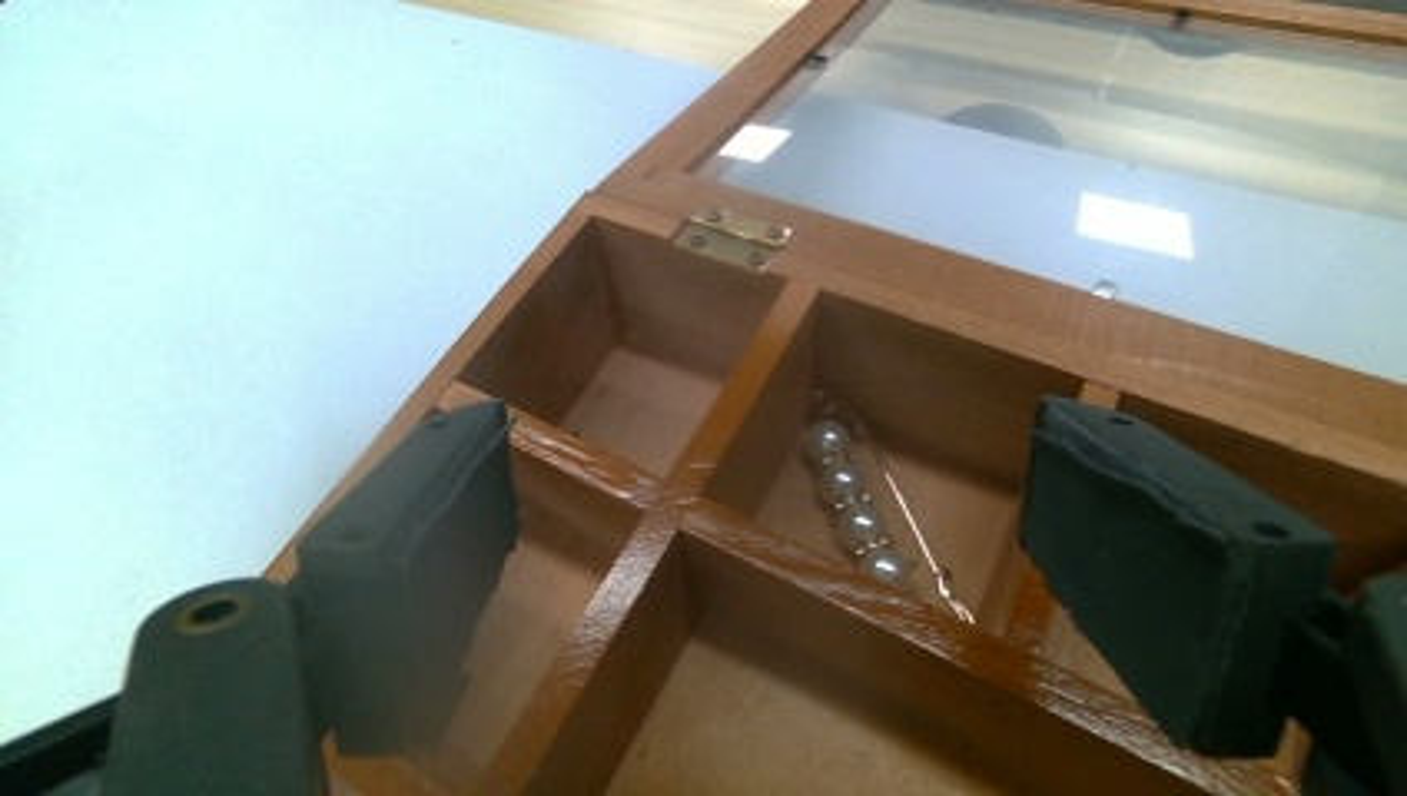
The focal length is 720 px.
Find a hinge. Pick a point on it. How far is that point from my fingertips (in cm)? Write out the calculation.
Where the fingertips would meet: at (758, 452), depth ≈ 11.2 cm
Hinge: at (735, 237), depth ≈ 17.3 cm
Ahead = object depth - fingertip depth = 17.3 - 11.2 = 6.1 cm
Right of the fingertips ≈ -0.1 cm
Down from the fingertips ≈ -4.7 cm
Straight-line distance = √(ahead² + right² + down²) = √(6.1² + (-0.1)² + (-4.7)²) = 7.7 cm
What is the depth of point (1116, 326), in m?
0.148
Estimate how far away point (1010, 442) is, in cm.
16.5
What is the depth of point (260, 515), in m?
0.207
